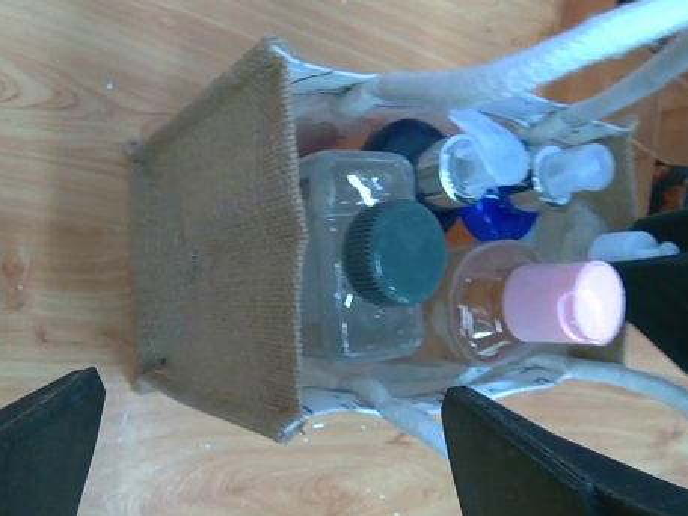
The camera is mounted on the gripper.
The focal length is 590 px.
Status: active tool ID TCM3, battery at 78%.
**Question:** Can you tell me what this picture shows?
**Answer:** Seen from above, an open container on a wood-look surface holds several bottles, with dark gripper parts at the edges of the view.

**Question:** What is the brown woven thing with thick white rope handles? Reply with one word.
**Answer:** Bag

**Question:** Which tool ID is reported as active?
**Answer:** TCM3

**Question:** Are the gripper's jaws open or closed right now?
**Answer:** The gripper is open.

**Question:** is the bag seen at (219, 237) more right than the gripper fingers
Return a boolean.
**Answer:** false

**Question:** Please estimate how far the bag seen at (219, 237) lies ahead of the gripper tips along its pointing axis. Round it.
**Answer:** About 11 cm.

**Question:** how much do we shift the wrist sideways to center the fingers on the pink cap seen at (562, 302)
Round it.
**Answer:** Estimate: 10 cm right.

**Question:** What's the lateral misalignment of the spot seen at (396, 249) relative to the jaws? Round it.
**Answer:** 4 cm right, more or less.

